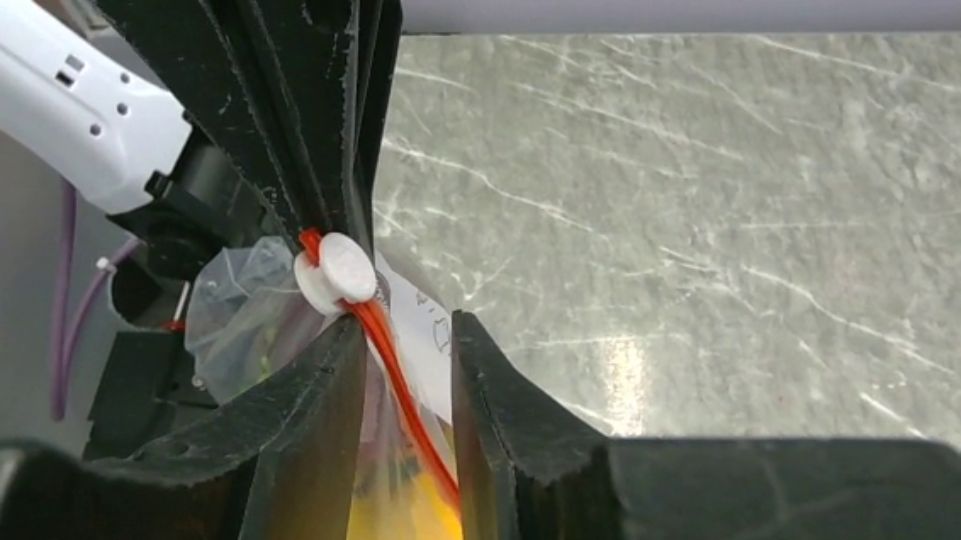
Camera stays still; the white slider seen at 333,274 moves. Right or left to be horizontally centred? Right.
Hey, is the orange-red zipper strip seen at 411,413 at most 40 mm away from the gripper's fingertips if you measure in a straight line? Return a boolean. True
The white slider seen at 333,274 stays where it is. Does the orange-red zipper strip seen at 411,413 need to move up or down in the image to get there? Up.
